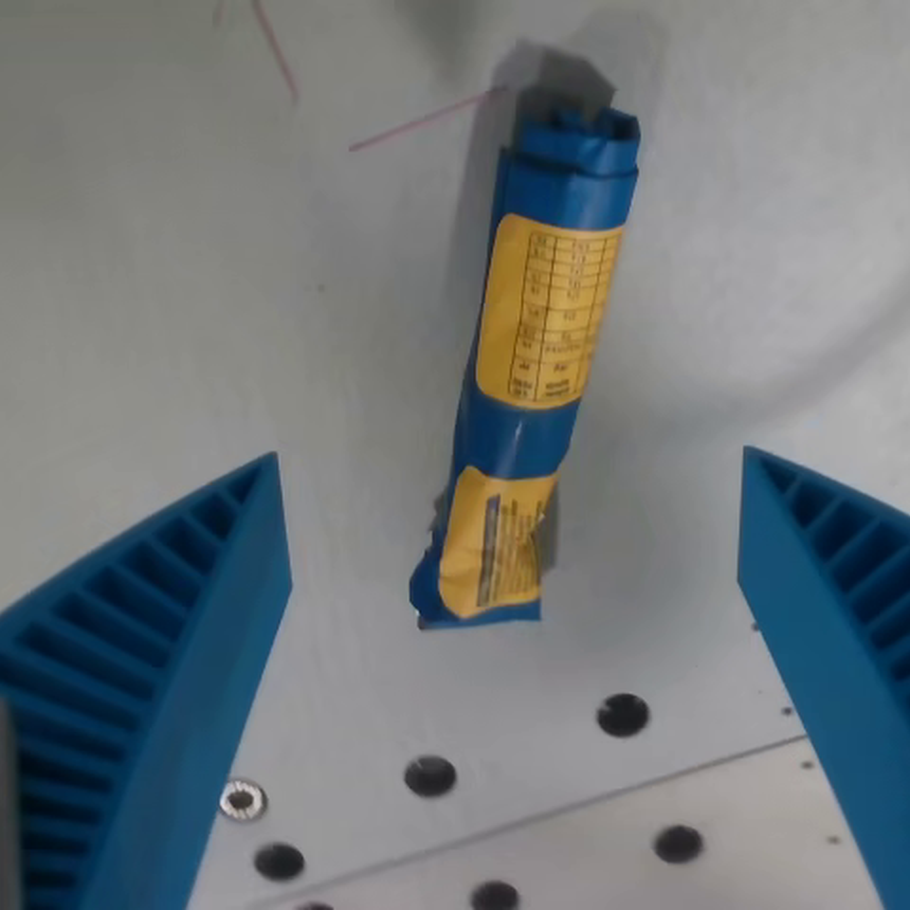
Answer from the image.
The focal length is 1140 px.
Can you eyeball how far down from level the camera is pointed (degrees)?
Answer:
65°
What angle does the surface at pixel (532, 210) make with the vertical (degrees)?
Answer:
54°
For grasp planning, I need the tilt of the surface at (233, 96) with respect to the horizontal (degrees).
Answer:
0°
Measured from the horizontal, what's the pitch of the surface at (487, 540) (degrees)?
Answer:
9°
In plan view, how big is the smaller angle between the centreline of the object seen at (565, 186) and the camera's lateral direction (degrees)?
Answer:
82°
